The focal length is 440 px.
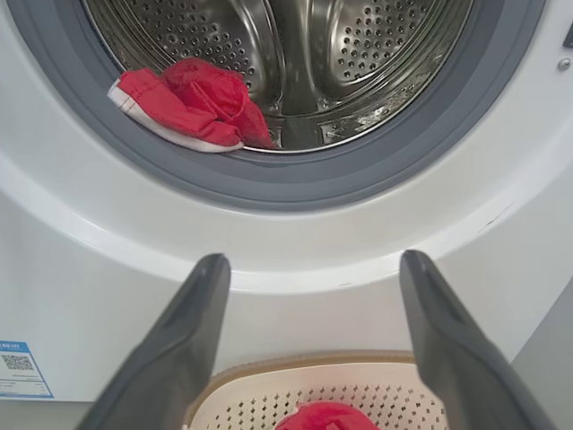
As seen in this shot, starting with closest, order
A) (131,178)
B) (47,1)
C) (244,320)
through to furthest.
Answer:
(47,1) < (131,178) < (244,320)

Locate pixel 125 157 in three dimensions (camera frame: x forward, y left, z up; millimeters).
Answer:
(325, 117, 42)

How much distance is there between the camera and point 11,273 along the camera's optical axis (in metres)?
0.38

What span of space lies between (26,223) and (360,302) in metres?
0.28

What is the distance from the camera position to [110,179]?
0.34 m

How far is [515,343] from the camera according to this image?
458 mm

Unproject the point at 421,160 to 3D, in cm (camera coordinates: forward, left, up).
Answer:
(32.6, -10.3, 4.1)

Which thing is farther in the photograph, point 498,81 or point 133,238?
point 133,238

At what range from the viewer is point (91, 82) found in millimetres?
292

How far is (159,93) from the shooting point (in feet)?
1.11

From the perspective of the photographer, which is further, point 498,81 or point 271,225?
point 271,225

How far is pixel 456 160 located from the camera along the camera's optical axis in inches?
12.91

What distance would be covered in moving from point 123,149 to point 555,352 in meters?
0.64

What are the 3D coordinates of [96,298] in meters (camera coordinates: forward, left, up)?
(0.395, 0.165, -0.073)

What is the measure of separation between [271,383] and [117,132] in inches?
11.06

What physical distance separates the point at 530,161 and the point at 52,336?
45.1 cm

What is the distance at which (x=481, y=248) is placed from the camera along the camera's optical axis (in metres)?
0.36

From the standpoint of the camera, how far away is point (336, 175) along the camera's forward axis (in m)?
0.34

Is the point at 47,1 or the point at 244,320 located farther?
the point at 244,320

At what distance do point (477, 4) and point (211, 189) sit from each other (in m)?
0.23

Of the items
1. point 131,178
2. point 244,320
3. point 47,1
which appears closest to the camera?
point 47,1

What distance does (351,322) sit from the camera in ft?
1.39

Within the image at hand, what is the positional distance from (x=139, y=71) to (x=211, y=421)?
31.9cm
